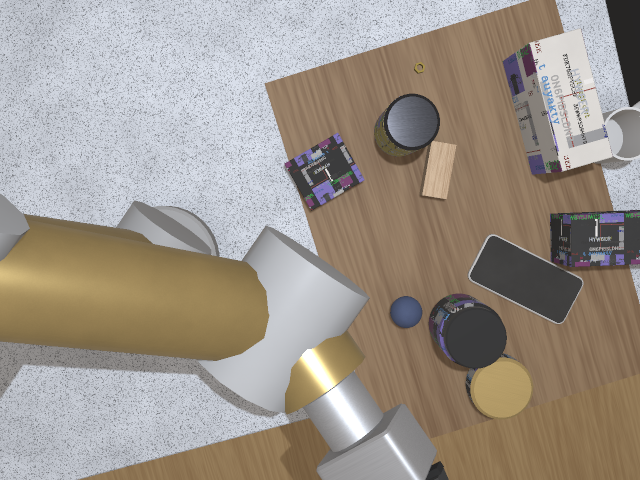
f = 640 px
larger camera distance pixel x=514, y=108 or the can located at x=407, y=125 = pixel x=514, y=108
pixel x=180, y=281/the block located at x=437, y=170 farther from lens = the block located at x=437, y=170
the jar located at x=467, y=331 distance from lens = 78 centimetres
